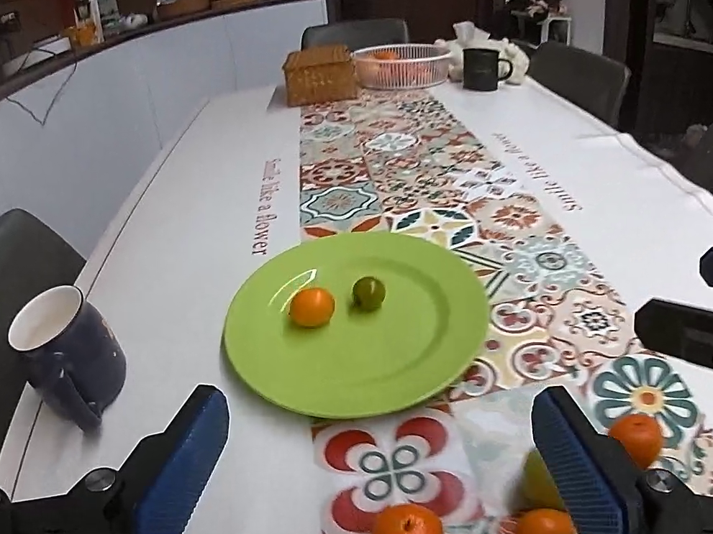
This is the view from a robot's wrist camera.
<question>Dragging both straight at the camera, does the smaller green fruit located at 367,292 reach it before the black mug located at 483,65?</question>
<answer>yes</answer>
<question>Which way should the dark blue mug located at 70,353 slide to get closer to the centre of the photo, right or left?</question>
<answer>right</answer>
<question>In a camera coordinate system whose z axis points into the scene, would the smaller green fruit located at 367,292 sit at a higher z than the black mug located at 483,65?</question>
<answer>no</answer>
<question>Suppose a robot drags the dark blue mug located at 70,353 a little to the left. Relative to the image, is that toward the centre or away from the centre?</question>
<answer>away from the centre</answer>
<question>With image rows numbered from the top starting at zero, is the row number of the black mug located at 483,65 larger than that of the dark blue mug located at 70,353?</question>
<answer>no</answer>
